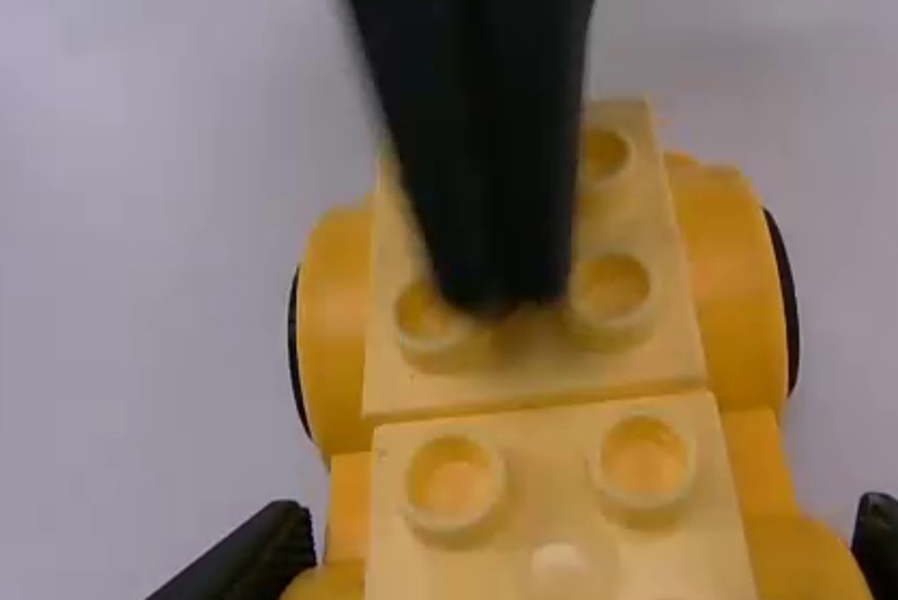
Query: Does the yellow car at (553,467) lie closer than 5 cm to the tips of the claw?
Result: Yep.
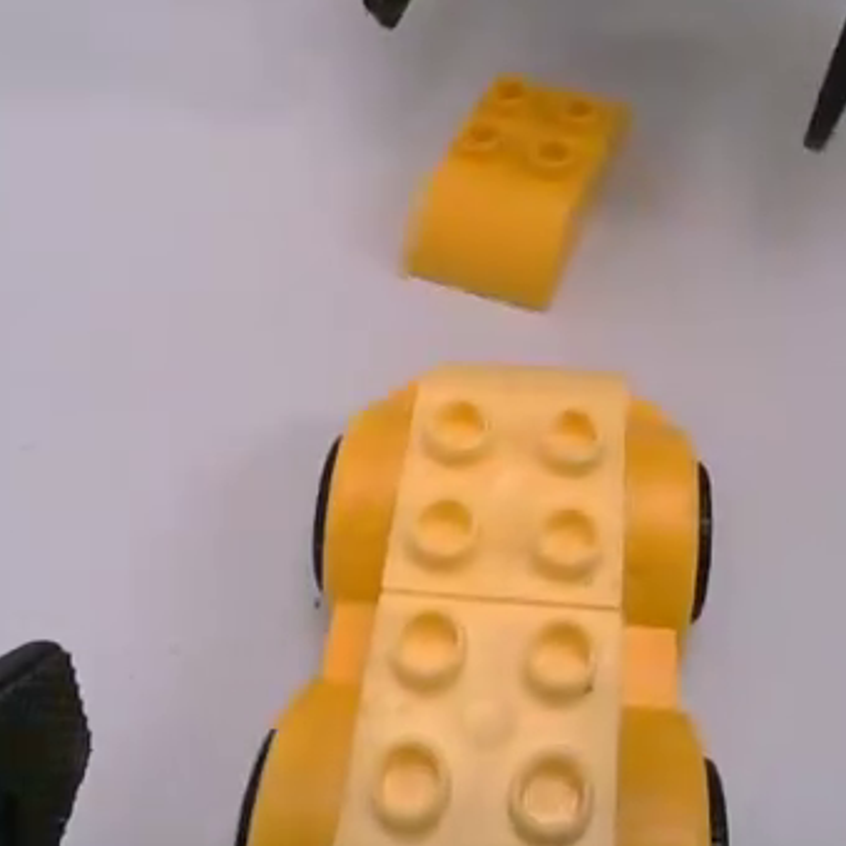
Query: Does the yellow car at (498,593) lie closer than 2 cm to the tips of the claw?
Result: Nope.
